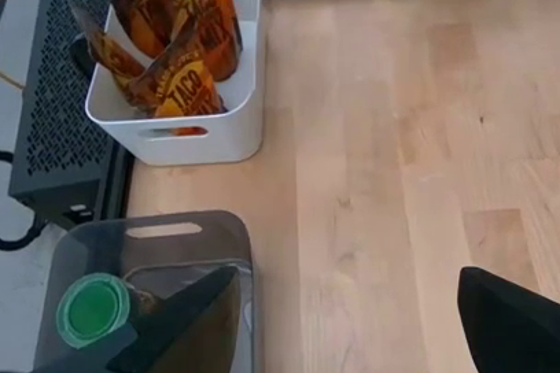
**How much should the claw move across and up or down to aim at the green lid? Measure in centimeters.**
13.7 centimeters to the left and 8.4 centimeters down.

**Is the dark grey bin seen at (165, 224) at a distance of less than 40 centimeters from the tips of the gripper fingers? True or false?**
True.

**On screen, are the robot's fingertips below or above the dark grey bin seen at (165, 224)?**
Below.

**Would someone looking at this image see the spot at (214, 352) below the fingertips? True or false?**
True.

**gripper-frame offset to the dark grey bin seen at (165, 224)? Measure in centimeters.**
11.5 centimeters to the left, 5.9 centimeters down and 19.9 centimeters forward.

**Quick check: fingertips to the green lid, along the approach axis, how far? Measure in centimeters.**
Approximately 12.4 centimeters.

